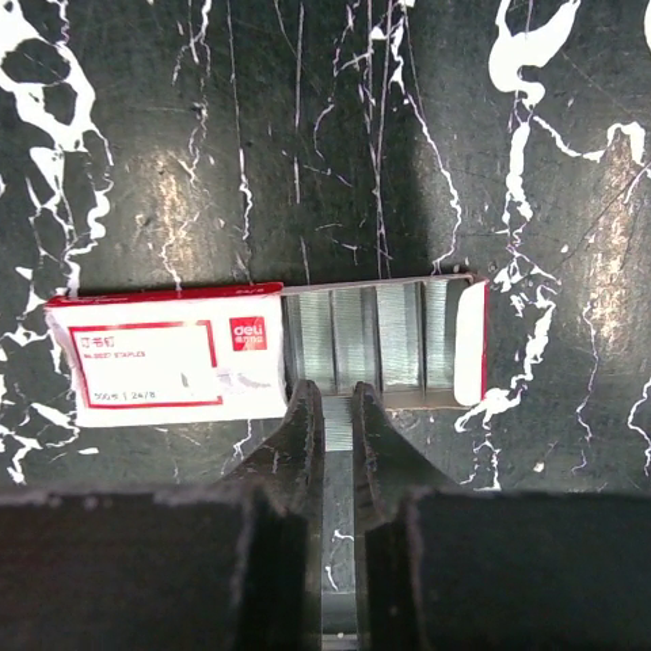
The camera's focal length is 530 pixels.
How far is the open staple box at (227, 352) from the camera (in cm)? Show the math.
Actual size ≈ 12.2 cm
Edge pixels: (68, 362), (485, 338)
Size in the image = sqrt((485 - 68)^2 + (362 - 338)^2) = 418 px
Distance = focal length * actual size / size in the image = 530 * 12.2 / 418 = 15.5 cm
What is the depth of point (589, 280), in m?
0.158
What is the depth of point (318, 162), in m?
0.147
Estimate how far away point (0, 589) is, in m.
0.031
